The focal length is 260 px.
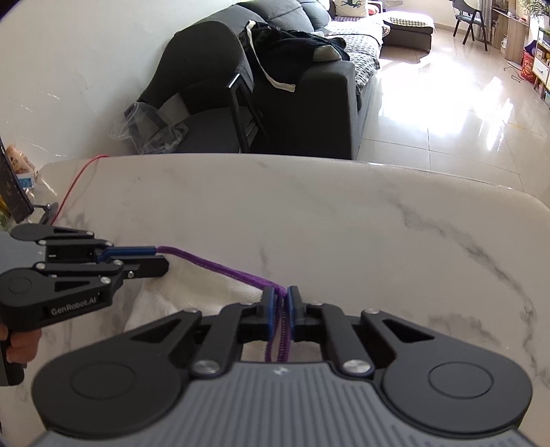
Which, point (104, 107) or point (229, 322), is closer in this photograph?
point (229, 322)

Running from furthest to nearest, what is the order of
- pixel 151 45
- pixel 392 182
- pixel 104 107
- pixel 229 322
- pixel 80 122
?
pixel 151 45 > pixel 104 107 > pixel 80 122 > pixel 392 182 > pixel 229 322

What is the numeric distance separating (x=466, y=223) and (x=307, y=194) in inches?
5.53

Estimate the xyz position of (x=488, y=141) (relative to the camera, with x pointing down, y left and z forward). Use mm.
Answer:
(-551, -1281, 1147)

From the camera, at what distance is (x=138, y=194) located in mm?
285

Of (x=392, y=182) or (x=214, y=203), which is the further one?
(x=214, y=203)

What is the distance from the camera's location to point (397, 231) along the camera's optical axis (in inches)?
7.17

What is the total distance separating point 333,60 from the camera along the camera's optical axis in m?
0.815

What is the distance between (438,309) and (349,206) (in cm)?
10.7

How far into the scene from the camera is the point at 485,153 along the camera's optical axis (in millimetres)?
1107

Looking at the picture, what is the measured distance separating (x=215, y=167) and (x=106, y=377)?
10.01 inches

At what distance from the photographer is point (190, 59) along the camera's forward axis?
2.557ft

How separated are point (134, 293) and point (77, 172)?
39.0 cm

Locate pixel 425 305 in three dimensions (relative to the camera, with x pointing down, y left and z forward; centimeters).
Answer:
(5.1, -9.5, 14.8)

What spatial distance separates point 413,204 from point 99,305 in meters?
0.243

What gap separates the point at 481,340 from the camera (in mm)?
122

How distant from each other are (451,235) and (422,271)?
0.137 ft

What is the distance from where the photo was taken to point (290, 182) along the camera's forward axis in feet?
0.765

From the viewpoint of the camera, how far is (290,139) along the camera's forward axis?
100.5 centimetres

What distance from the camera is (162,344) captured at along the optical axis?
0.063 meters

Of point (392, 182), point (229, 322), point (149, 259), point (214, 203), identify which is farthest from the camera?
point (214, 203)

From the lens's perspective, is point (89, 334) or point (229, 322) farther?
point (89, 334)

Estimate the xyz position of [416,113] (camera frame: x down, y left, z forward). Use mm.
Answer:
(-760, -874, 1392)
